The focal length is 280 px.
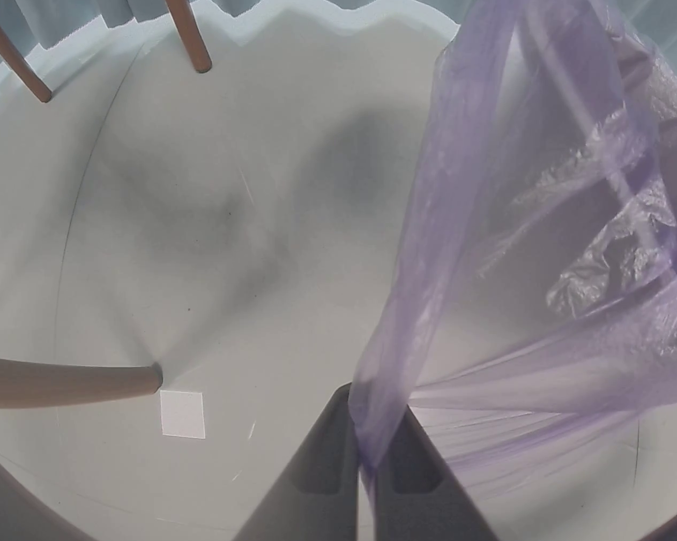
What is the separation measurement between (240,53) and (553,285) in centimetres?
54.8

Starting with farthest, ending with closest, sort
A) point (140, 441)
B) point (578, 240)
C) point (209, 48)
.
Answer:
point (209, 48) → point (578, 240) → point (140, 441)

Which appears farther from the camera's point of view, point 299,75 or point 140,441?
point 299,75

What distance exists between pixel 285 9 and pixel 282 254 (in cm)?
45.3

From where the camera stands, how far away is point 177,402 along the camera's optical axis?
0.24m

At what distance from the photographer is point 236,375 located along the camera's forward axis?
0.831 feet

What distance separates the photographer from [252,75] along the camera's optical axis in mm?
332

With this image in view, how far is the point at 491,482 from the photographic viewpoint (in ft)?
0.76

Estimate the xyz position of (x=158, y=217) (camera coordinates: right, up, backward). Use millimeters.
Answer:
(-208, 56, -286)

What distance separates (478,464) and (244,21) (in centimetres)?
70.8

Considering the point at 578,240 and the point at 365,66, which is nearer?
the point at 578,240

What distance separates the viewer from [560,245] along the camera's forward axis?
286mm

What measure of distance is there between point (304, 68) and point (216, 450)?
481 millimetres

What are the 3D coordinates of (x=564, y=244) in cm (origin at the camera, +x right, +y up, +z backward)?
(28.7, 2.7, -28.6)

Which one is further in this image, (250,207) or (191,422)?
(250,207)

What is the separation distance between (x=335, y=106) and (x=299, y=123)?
0.05 m

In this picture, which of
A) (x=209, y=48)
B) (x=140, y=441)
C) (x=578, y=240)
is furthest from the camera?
(x=209, y=48)

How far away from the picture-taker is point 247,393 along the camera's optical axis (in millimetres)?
250

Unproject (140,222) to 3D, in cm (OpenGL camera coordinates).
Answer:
(-23.1, 5.1, -28.3)

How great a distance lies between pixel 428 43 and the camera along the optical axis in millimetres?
362

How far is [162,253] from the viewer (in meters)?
0.28

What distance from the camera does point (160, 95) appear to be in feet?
1.05

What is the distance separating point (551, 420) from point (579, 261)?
200mm
